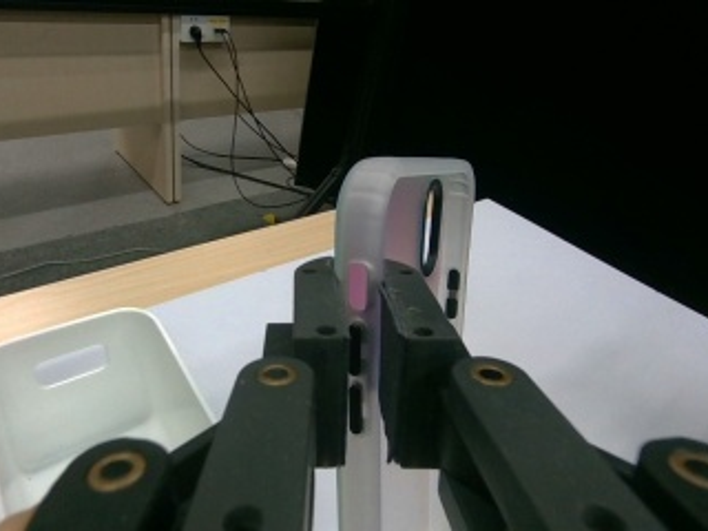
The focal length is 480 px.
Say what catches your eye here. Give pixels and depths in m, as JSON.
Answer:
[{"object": "case", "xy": [403, 220], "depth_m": 0.126}]

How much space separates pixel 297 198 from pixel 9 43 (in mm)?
1070

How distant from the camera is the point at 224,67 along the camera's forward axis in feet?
5.160

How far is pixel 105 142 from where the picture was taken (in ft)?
6.746

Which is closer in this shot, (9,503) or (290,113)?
(9,503)

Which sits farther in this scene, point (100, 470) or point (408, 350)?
point (408, 350)

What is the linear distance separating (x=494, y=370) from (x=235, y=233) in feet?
5.498

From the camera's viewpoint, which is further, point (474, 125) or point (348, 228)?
point (474, 125)

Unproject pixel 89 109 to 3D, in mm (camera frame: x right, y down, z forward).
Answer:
(-800, -473, 1377)

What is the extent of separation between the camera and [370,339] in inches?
4.02

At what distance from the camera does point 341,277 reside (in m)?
0.105

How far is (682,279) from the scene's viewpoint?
3.298ft

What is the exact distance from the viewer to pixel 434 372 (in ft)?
0.258

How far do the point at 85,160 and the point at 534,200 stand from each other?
1.724m

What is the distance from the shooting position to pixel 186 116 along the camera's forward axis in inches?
62.98

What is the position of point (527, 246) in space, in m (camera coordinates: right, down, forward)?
(0.219, -0.024, 0.630)

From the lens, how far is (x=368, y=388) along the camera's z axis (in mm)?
104

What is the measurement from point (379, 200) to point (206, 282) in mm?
418
